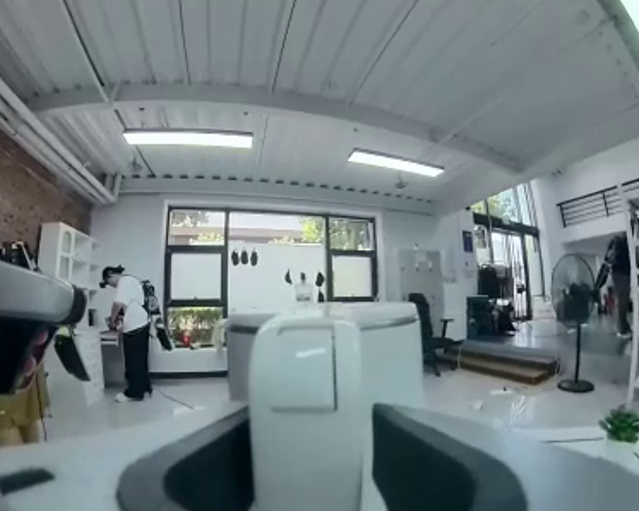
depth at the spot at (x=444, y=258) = 4376 mm
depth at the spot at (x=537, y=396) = 1850 mm
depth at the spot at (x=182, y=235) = 3761 mm
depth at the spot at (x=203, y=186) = 3631 mm
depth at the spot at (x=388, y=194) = 4378 mm
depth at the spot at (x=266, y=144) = 2936 mm
